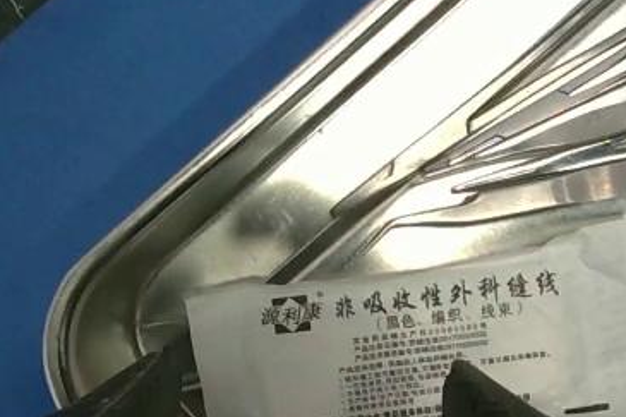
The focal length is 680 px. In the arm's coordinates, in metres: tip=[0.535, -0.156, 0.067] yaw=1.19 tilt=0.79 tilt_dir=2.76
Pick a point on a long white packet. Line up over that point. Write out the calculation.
Long white packet: pixel (321, 369)
Going straight down, the gripper lands at: (308, 350)
Offset right in the image ≈ 0.004 m
Offset up in the image ≈ -0.006 m
Image right, in the arm's axes = (cos(yaw), sin(yaw)) = (cos(1.19), sin(1.19)) = (0.372, 0.928)
Image up, in the arm's axes = (-sin(yaw), cos(yaw)) = (-0.928, 0.372)
Move = offset right · image right + offset up · image up = 0.004 · (0.372, 0.928) + (-0.006) · (-0.928, 0.372) = (0.007, 0.001) m
Goal = tip + move = (0.535, -0.156) + (0.007, 0.001) = (0.542, -0.155) m
Distance to move = √(0.007² + 0.001²) = 0.007 m
Lined up before the move (within 0.02 m)? 0.007 < 0.02, so yes
